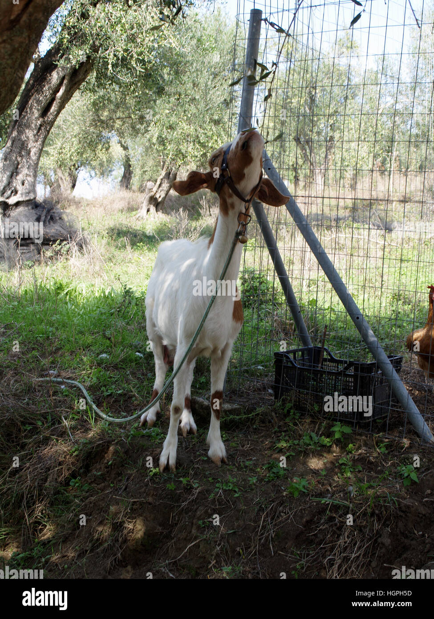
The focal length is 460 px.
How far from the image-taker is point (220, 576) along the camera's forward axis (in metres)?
2.77

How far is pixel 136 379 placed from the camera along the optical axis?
4672mm

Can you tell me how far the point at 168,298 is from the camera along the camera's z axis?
370 cm

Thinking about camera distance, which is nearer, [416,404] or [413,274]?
[416,404]

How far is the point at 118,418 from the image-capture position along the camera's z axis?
3988 mm

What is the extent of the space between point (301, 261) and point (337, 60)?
9.22ft

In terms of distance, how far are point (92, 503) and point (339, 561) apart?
1.72 metres

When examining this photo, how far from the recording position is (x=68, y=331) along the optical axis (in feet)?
17.8

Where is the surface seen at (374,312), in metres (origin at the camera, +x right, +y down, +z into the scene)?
(1.82, 0.03, 5.37)

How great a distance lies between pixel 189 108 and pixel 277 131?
29.0 ft

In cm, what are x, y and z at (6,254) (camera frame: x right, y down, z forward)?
(-365, -96, 802)

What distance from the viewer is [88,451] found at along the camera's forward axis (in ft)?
12.0

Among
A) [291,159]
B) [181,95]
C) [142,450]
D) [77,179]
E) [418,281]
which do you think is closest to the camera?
[142,450]

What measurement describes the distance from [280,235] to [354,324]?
2.69 m

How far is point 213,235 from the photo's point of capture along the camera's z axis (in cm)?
316

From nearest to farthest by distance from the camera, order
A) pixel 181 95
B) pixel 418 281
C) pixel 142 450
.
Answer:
pixel 142 450, pixel 418 281, pixel 181 95

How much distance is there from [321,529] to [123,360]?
2.80m

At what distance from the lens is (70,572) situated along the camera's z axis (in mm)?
2949

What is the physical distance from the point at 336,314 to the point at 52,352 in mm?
3202

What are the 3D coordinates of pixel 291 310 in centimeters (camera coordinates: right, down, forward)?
(71, 1, 439)

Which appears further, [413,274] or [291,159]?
[413,274]

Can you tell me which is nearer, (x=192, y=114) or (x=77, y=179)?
(x=192, y=114)

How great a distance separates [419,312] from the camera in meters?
6.01
